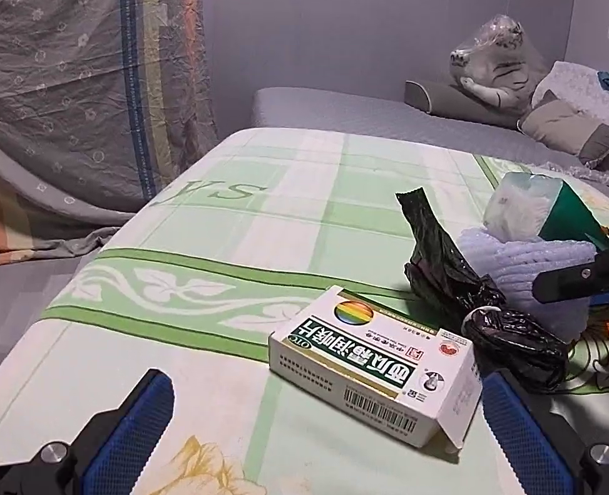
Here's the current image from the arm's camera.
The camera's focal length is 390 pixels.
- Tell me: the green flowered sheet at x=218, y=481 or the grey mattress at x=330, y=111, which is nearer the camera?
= green flowered sheet
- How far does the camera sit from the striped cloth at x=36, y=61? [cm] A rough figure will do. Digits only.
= 101
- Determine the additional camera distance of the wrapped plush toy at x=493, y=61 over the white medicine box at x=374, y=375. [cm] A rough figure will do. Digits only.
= 147
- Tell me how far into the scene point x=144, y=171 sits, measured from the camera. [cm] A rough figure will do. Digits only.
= 133
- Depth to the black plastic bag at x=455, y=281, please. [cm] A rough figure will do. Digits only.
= 22
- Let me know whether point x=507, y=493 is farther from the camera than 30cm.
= No.
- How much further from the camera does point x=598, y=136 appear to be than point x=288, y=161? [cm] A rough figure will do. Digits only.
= 80
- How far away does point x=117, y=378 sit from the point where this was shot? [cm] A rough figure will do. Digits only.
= 19
